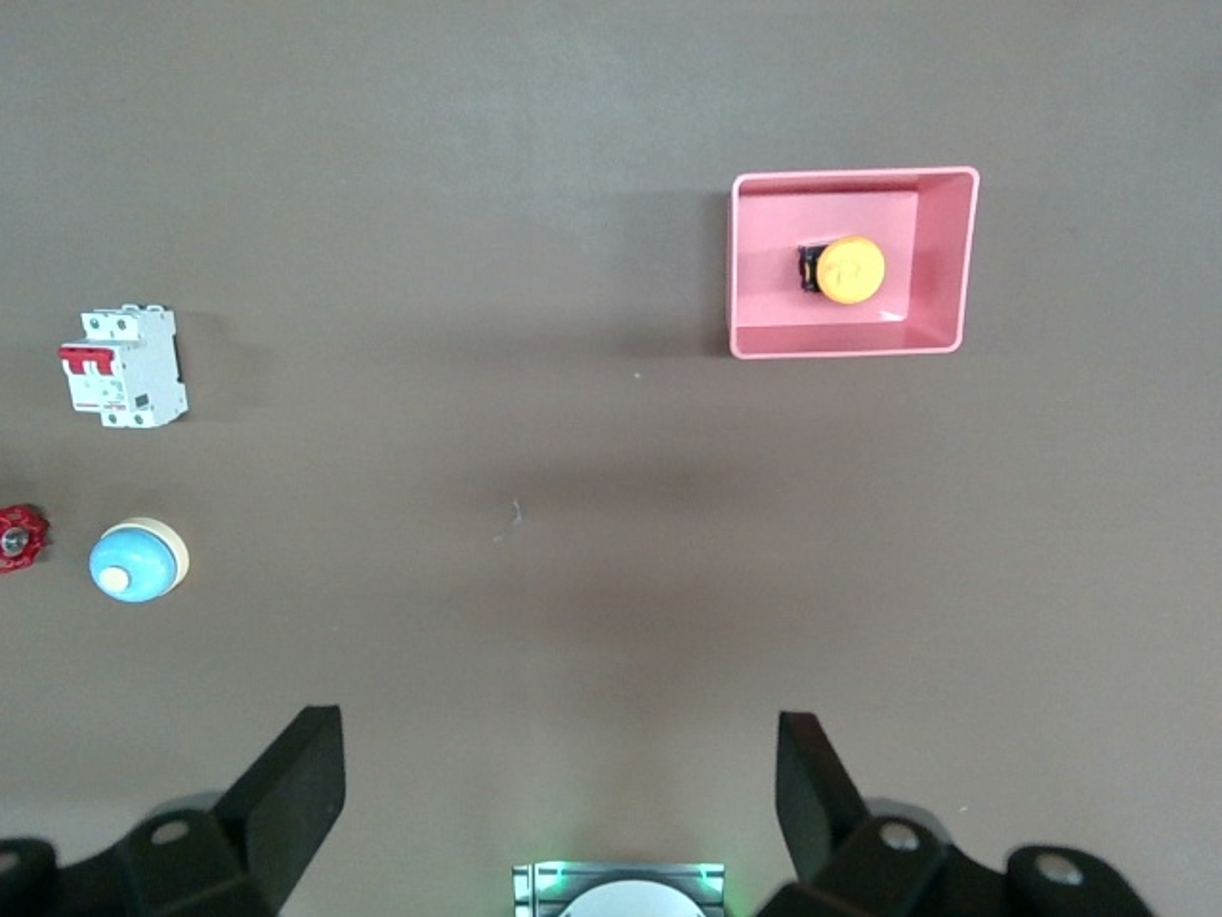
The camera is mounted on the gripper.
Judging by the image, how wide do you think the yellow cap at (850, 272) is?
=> approximately 3.9 centimetres
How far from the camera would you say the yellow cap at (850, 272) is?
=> approximately 43.1 centimetres
